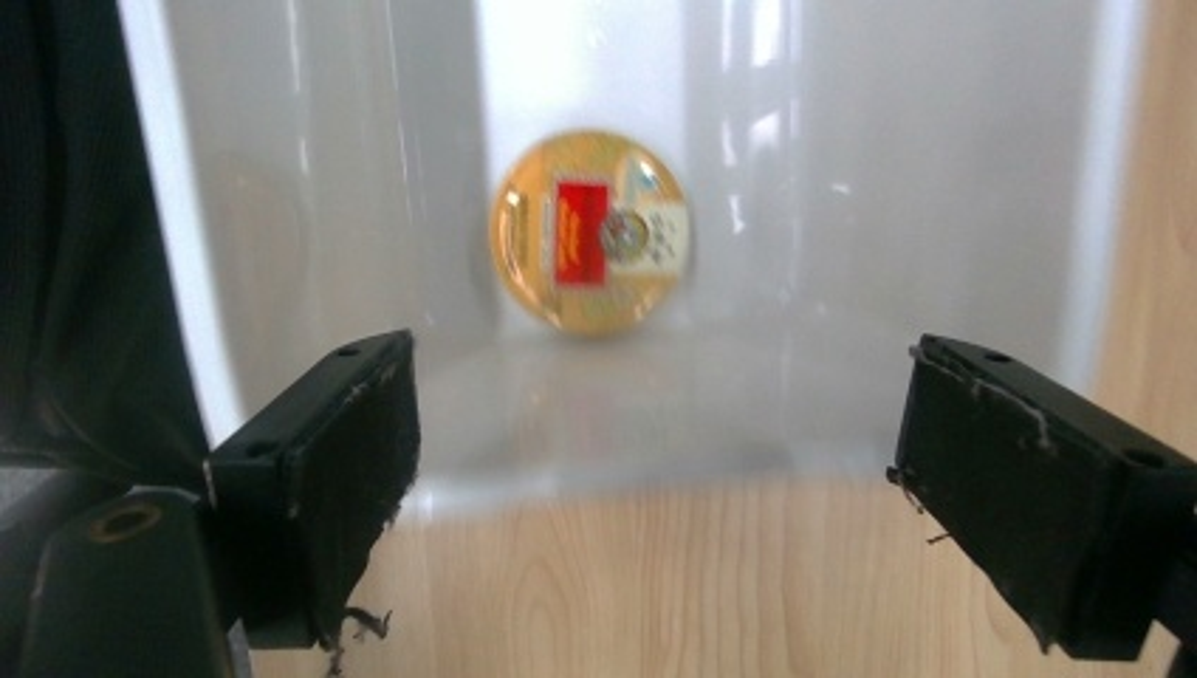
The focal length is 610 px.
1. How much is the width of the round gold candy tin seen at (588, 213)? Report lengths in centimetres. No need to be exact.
7
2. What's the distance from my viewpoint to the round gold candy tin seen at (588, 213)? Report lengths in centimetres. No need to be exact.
22
